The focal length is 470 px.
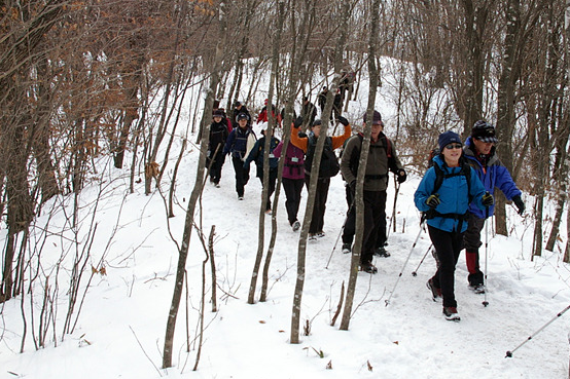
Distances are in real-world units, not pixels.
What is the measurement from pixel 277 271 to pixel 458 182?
2.55 metres

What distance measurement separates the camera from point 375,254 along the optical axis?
21.1 ft

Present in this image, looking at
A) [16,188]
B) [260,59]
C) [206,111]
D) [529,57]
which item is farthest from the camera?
[260,59]

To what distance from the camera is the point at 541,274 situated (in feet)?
19.0

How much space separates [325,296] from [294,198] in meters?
2.78

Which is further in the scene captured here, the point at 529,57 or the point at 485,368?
the point at 529,57

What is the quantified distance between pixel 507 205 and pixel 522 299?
4972 millimetres

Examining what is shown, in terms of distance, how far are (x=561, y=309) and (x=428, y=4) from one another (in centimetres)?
821

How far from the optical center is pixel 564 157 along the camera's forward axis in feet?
25.6

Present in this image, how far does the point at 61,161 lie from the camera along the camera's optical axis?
6375mm

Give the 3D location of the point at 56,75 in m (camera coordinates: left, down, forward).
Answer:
(2.75, -1.38, 5.71)

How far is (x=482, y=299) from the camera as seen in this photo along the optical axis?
16.7ft

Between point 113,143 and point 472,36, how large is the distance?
7277 millimetres

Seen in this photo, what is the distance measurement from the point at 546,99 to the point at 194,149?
11560 mm

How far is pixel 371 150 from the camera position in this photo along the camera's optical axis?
5.98m

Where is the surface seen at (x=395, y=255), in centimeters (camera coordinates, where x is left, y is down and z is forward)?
(-154, 90, 654)

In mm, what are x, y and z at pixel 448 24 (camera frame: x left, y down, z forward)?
(-3618, -3668, 10032)

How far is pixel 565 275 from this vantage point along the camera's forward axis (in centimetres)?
586

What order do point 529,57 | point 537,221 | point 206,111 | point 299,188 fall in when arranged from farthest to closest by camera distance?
point 529,57 > point 299,188 > point 537,221 > point 206,111

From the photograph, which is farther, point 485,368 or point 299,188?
point 299,188

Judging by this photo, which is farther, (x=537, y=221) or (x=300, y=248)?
(x=537, y=221)

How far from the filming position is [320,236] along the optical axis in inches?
290

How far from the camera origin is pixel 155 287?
5536 mm
